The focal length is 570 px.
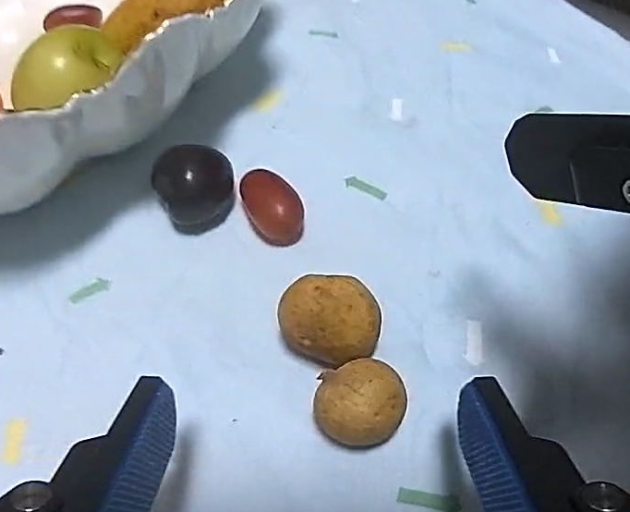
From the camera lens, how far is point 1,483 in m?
0.132

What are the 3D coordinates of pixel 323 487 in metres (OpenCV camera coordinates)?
(0.002, 0.057, 0.133)

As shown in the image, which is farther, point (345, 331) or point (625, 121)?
point (345, 331)

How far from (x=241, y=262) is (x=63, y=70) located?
3.70 inches

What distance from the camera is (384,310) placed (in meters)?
0.166

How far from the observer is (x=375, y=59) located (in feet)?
0.821

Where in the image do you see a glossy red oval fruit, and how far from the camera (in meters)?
(272, 205), 0.181 meters

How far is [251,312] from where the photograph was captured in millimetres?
168

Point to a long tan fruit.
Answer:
[168,4]

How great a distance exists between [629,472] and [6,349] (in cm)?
18.7

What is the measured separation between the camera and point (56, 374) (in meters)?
0.155

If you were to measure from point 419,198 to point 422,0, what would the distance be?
15.5 centimetres

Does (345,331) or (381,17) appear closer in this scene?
(345,331)

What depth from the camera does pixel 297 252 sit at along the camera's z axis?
0.596 feet

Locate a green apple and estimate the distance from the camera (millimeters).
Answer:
[66, 64], 180 millimeters

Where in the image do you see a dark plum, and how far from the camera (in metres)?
[191, 187], 0.180 metres

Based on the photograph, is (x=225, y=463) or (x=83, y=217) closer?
(x=225, y=463)

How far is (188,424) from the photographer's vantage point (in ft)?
0.476

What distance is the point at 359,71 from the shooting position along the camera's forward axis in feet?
0.805

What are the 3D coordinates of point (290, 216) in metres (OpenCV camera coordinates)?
(-0.008, -0.012, 0.180)

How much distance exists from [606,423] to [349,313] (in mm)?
79
